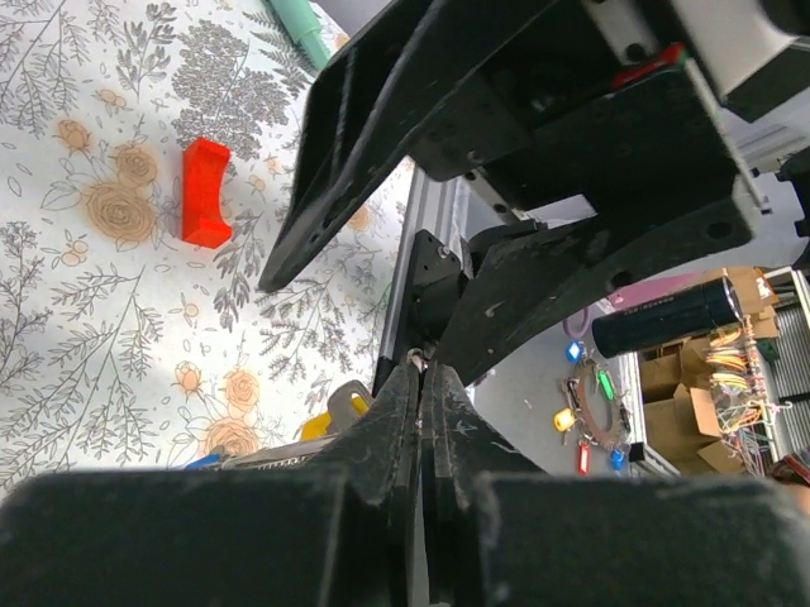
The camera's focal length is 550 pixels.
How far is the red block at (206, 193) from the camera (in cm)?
41.4
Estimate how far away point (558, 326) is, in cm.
78.9
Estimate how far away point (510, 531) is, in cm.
3.1
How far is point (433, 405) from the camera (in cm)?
10.8
